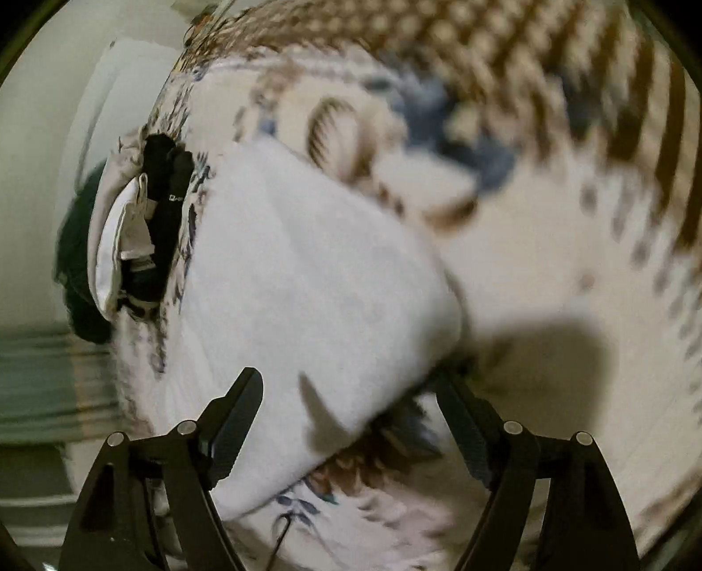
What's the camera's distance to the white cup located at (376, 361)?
I can't see the white cup here.
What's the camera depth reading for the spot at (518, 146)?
I'd say 4.2 inches.
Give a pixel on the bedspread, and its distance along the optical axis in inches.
(550, 273), 4.0 inches
